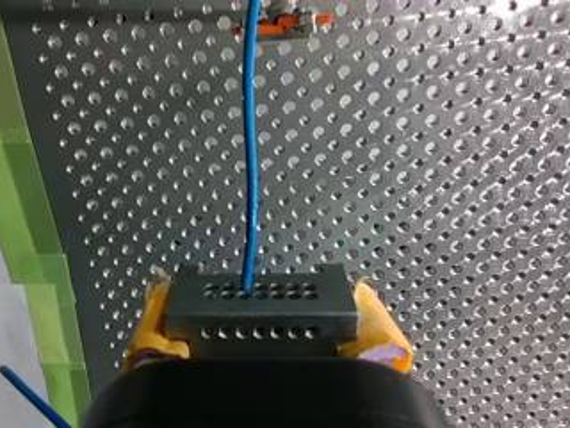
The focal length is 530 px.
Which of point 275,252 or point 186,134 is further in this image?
point 275,252

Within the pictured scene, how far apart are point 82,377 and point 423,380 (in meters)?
0.303

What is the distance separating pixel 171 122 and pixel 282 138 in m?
0.082

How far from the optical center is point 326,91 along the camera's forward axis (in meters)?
0.385

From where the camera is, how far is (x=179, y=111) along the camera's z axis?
38.9 cm

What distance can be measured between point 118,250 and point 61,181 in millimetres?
70

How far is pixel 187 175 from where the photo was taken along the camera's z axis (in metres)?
0.407

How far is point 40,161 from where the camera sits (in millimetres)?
401

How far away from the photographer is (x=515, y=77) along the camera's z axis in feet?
1.259

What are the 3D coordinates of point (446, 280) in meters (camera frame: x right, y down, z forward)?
(0.130, 0.054, 0.443)

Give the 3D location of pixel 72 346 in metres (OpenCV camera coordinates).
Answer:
(-0.187, 0.117, 0.460)

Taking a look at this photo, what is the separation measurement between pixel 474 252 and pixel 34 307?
0.366 m

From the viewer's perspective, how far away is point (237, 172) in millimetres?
406

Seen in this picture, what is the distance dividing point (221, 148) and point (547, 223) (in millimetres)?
254

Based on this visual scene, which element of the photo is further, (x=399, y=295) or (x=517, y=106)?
(x=399, y=295)

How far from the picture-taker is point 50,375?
0.472 metres

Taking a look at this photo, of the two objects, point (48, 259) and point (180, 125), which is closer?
point (180, 125)

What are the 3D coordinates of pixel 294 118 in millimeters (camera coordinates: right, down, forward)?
(7, -69, 391)

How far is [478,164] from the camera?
405 mm

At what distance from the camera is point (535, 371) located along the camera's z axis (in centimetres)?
47.2

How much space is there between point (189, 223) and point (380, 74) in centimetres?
18.0
